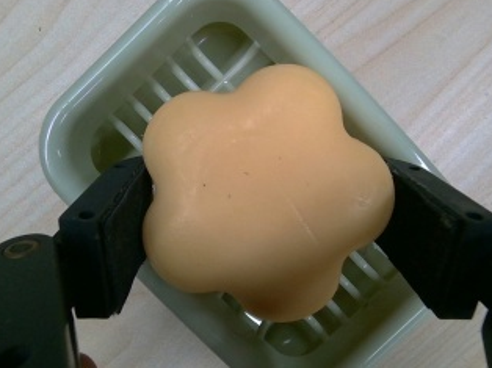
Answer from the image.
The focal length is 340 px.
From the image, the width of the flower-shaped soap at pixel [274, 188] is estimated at 5.6cm.
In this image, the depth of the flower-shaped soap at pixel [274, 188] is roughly 7.7cm.
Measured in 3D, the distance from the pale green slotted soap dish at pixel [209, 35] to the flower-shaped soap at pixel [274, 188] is 6.9cm.
